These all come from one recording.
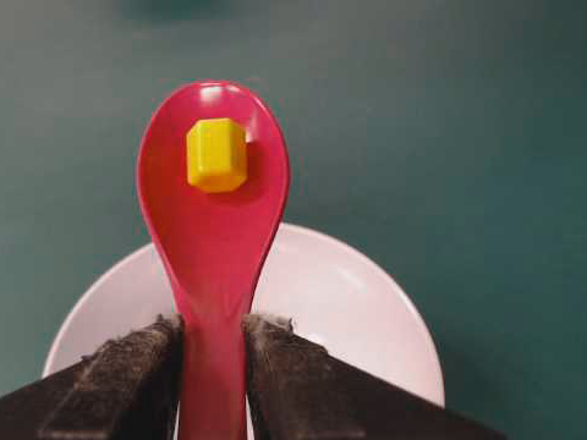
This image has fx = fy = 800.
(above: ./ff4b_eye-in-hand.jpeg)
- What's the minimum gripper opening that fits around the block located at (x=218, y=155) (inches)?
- 0.4 inches wide.
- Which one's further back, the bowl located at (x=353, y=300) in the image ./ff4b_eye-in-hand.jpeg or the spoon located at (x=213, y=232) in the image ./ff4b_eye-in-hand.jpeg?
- I think the bowl.
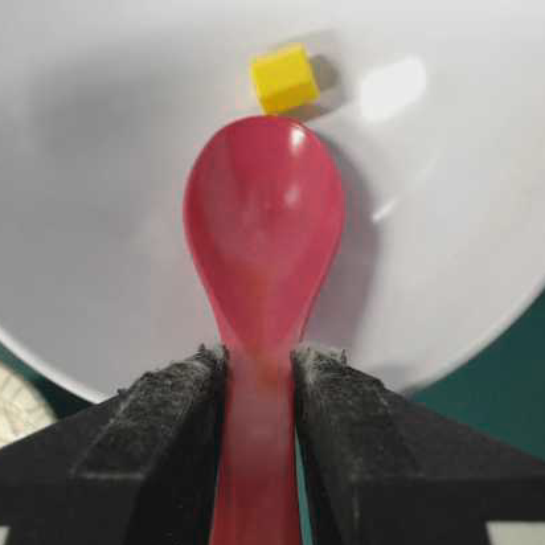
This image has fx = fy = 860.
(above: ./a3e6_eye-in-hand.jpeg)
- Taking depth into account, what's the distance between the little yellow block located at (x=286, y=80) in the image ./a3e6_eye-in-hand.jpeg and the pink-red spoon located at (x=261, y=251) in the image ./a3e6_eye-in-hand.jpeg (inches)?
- They're about 2.0 inches apart.
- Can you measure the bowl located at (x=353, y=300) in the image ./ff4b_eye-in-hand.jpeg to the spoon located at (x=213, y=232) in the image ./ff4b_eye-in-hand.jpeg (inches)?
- 7.5 inches or so.
